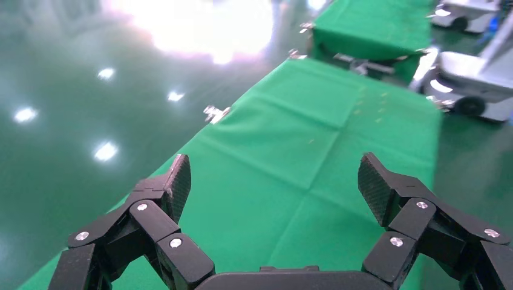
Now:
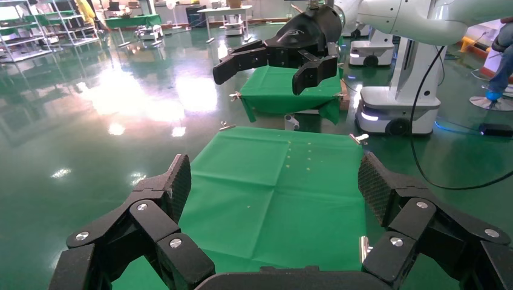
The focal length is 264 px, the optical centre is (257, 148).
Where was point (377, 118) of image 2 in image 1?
[449, 90]
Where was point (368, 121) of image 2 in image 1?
[436, 91]
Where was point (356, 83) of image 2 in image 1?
[432, 46]
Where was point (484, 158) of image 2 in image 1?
out of view
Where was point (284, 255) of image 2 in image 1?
[341, 196]
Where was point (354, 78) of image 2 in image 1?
[432, 40]
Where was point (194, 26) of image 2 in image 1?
out of view
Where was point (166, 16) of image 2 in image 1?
out of view
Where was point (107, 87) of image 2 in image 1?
out of view
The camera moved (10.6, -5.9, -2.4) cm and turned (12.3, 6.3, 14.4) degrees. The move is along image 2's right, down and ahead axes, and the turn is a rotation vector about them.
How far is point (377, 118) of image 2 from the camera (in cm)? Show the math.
Same point in image 1: (449, 90)
Lens distortion: small
Without the rotation = (449, 90) rotated by (-12.3, -6.3, -14.4) degrees = (391, 111)
Disparity in x = 391 - 377 = 14 px
Pixels from centre = 391 - 257 = 134 px
Depth = (focal length * move right - pixels from centre * move ahead) / disparity = (264 * 10.6 - 134 * (-2.4)) / 14 = (2798.4 - (-321.6)) / 14 = 3120 / 14 = 222.9 cm
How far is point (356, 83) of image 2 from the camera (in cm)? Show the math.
Same point in image 1: (432, 46)
Lens distortion: small
Without the rotation = (432, 46) rotated by (-12.3, -6.3, -14.4) degrees = (363, 79)
Disparity in x = 363 - 356 = 7 px, too small to triangulate
Depth ~ 342.5 cm
